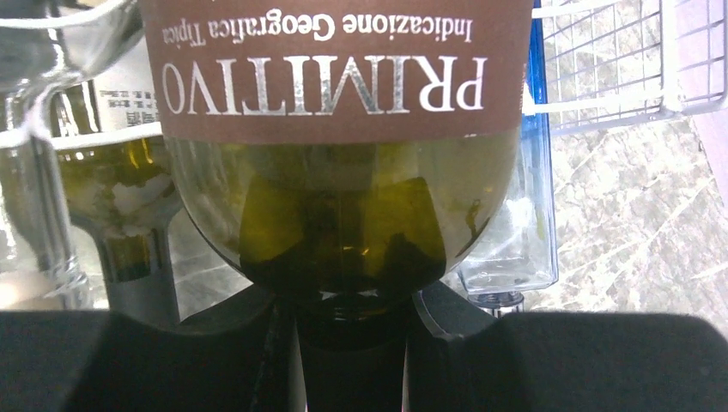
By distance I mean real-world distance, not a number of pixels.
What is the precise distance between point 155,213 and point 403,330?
0.429 feet

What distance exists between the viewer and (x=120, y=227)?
0.161 meters

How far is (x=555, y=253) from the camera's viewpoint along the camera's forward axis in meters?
0.205

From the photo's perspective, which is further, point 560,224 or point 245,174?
point 560,224

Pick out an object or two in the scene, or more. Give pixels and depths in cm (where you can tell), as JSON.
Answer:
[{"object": "bottle", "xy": [343, 171], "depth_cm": 6.2}, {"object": "rack", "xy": [618, 77]}]

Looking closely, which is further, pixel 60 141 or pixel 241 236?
pixel 60 141

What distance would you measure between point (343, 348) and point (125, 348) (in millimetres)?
60

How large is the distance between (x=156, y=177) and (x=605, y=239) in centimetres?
32.8

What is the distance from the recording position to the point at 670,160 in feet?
1.059

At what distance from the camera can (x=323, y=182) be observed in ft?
0.207

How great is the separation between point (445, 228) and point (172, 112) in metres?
0.056

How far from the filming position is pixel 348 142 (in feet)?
0.198

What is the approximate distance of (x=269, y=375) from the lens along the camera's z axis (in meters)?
0.078

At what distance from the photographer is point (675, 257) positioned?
331mm

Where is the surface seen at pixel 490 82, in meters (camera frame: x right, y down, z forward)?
(0.021, -0.022, 0.066)

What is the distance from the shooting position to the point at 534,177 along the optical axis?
198 mm

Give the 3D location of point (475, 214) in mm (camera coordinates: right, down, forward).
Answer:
(21, 2, 76)
